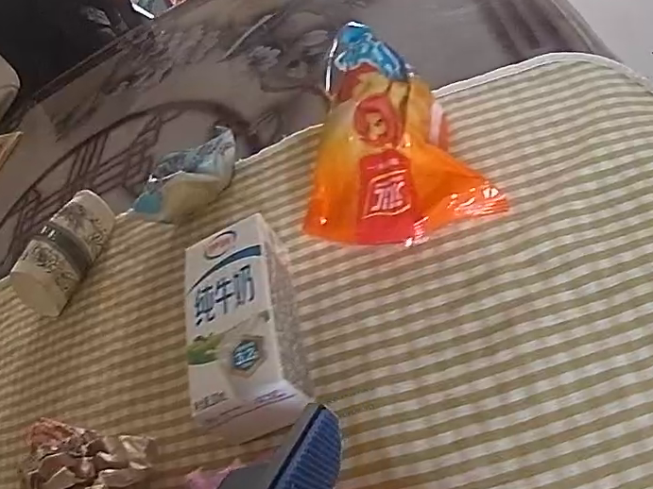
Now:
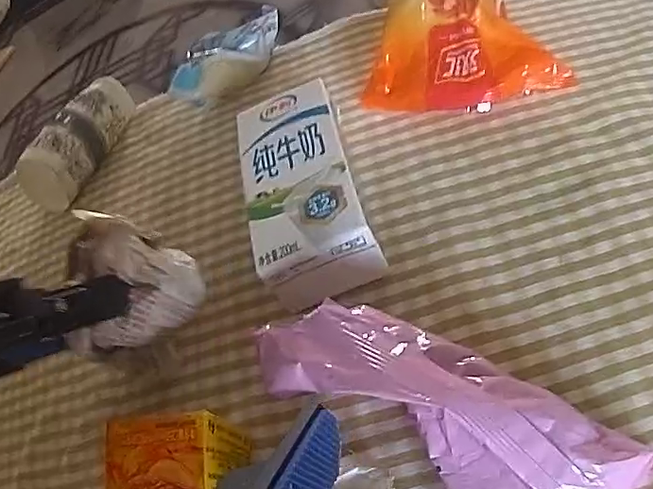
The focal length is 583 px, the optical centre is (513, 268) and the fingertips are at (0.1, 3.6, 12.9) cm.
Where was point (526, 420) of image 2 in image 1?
out of view
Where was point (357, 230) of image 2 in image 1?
[275, 384]
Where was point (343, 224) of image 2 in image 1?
[262, 377]
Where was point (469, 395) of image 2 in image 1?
out of view
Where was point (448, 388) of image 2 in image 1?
out of view
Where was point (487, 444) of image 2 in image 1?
out of view
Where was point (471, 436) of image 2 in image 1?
out of view
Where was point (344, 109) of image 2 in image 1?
[290, 236]
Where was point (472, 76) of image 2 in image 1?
[398, 210]
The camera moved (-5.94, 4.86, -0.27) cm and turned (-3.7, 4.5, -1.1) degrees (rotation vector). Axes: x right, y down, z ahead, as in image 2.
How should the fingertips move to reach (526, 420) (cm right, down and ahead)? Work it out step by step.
In image 1: out of view, so can't triangulate
Depth ≈ 18.1 cm
Right of the camera = (x − centre x) × depth ÷ focal length = (526 − 513) × 18.1 ÷ 583 = 0.4 cm
Down from the camera = (y − centre y) × depth ÷ focal length = (420 − 268) × 18.1 ÷ 583 = 4.7 cm
Offset = (right, down, depth) − fingertips = (0.4, 4.7, 18.1) − (0.1, 3.6, 12.9) = (0.3, 1.1, 5.2) cm
Between the fingers? no
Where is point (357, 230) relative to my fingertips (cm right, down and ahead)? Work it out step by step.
In image 1: (275, 384)
Lens distortion: too large to triangulate
Depth ≈ 23.0 cm
Right of the camera = (x − centre x) × depth ÷ focal length = (357 − 513) × 23.0 ÷ 583 = -6.2 cm
Down from the camera = (y − centre y) × depth ÷ focal length = (230 − 268) × 23.0 ÷ 583 = -1.5 cm
Offset = (right, down, depth) − fingertips = (-6.2, -1.5, 23.0) − (0.1, 3.6, 12.9) = (-6.3, -5.1, 10.1) cm
Between the fingers? no
